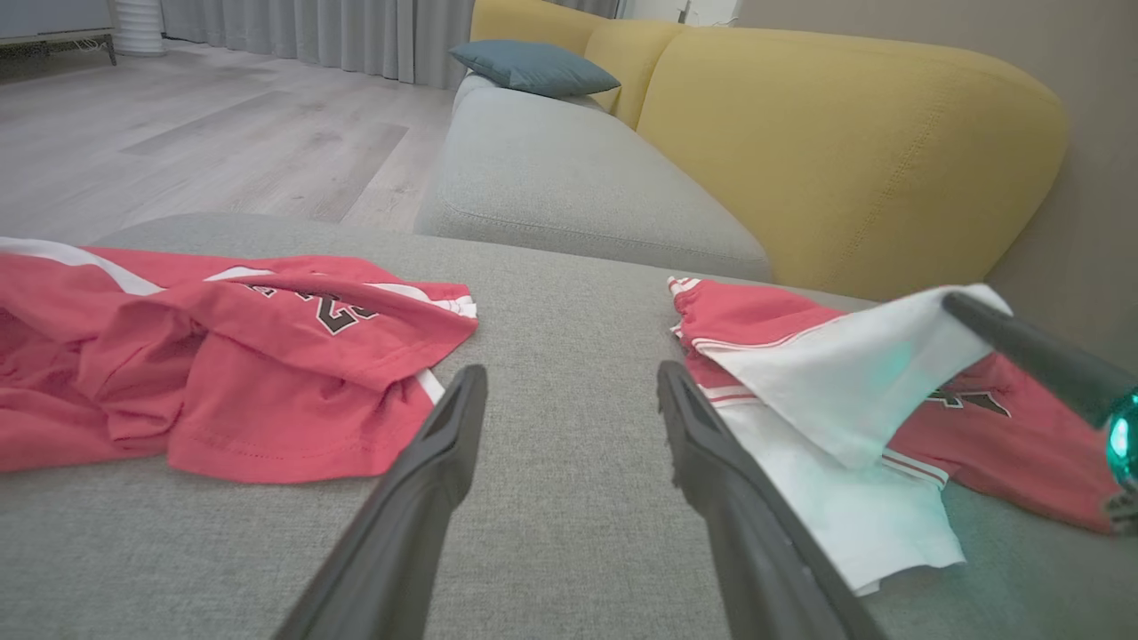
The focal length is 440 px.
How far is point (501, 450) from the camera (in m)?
0.215
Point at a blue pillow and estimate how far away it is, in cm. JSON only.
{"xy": [531, 68], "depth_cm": 146.3}
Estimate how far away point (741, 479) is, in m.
0.072
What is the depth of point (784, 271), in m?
0.735
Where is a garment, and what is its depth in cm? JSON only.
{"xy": [243, 365], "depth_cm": 19.2}
